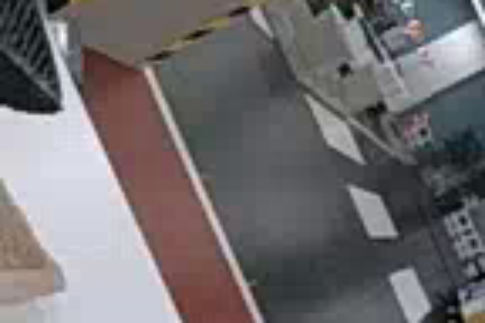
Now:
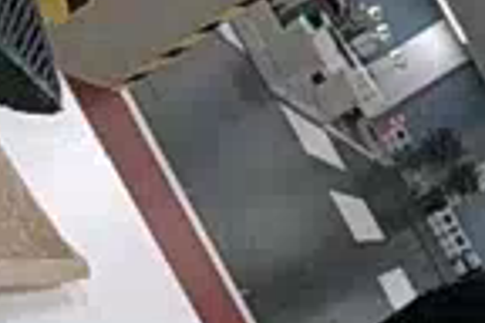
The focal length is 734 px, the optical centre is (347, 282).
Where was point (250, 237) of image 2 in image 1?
[262, 226]
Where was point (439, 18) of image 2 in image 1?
[472, 18]
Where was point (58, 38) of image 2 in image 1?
[82, 11]
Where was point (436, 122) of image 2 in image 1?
[459, 123]
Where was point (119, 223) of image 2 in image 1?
[111, 227]
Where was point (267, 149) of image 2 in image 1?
[289, 138]
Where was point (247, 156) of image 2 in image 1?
[266, 143]
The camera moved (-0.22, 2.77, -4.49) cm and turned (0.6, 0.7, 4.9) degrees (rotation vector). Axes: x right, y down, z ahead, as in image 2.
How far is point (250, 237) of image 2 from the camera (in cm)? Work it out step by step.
Match in image 1: (262, 226)
Lens distortion: small
Corrected for the turn = (262, 226) rotated by (-0.6, -0.7, -4.9) degrees = (249, 241)
Shift in y = 241 − 237 = 4 px, too small to triangulate
Depth by eye ≈ 389.4 cm
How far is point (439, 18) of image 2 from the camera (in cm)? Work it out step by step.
Match in image 1: (472, 18)
Lens distortion: small
Corrected for the turn = (472, 18) rotated by (-0.6, -0.7, -4.9) degrees = (440, 18)
Shift in x = 440 − 439 = 1 px, too small to triangulate
Depth by eye ≈ 1133.6 cm
